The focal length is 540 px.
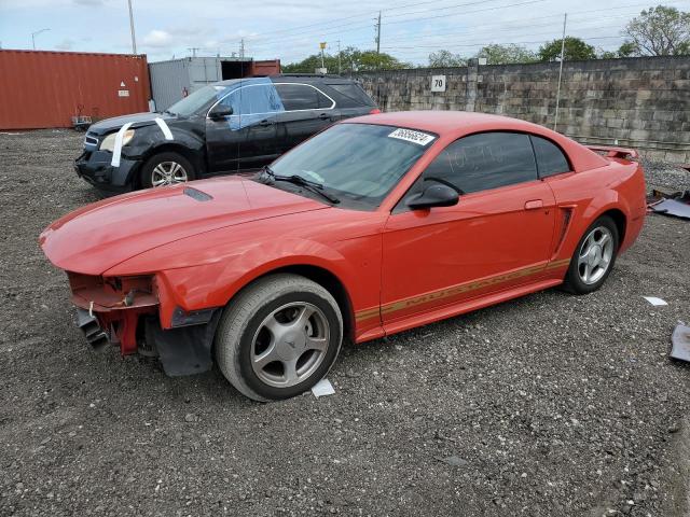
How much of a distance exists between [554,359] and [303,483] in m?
1.97

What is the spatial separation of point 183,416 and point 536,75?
591 inches

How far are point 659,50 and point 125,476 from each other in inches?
1840

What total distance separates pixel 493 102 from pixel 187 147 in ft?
38.7

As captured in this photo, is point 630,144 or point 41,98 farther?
point 41,98

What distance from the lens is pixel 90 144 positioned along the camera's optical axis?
23.1 feet

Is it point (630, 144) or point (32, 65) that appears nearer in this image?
point (630, 144)

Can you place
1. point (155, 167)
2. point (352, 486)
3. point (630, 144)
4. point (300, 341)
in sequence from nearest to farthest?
point (352, 486), point (300, 341), point (155, 167), point (630, 144)

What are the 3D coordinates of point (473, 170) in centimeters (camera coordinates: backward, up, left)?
(-367, 60, -87)

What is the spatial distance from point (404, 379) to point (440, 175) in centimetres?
131

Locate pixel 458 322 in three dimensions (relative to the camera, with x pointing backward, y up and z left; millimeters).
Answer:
(-4020, -477, -845)

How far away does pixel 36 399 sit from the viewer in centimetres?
295

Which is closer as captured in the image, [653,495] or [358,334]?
[653,495]

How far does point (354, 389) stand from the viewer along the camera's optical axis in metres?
3.16

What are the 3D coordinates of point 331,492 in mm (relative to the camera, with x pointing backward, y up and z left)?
(-2381, -1032, 59)

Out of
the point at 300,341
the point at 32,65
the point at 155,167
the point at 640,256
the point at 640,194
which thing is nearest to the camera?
the point at 300,341

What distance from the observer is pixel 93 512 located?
2227 mm

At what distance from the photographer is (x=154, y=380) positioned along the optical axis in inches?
124

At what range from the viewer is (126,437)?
2674mm

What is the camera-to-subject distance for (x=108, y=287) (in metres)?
2.84

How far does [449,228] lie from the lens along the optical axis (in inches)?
134

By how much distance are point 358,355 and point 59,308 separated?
2.31m

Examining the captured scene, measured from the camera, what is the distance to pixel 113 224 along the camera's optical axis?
3.01 metres
